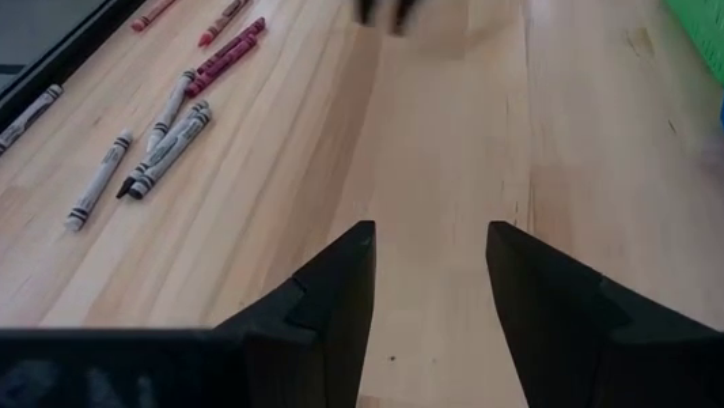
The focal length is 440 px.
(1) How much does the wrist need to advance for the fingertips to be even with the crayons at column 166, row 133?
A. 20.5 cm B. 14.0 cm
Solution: A. 20.5 cm
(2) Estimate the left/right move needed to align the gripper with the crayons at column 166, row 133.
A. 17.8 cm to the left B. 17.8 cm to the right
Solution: A. 17.8 cm to the left
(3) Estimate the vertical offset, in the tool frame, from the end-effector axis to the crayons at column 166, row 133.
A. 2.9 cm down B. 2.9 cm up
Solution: A. 2.9 cm down
